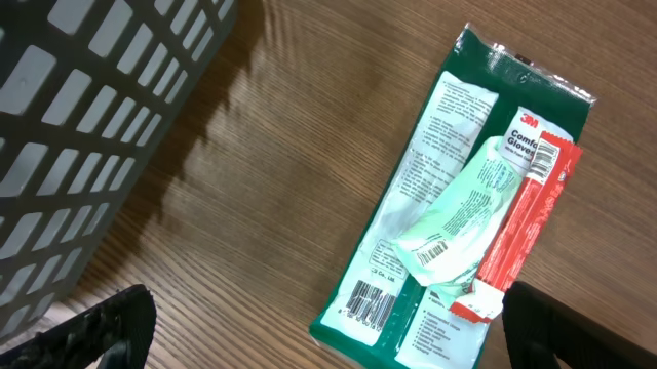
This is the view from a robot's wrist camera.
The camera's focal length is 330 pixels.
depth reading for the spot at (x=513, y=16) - 12.0 inches
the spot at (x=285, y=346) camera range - 11.1 inches
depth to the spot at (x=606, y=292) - 11.6 inches
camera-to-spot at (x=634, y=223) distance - 11.8 inches
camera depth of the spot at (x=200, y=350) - 11.0 inches
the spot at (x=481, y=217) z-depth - 9.7 inches
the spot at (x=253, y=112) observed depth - 11.4 inches
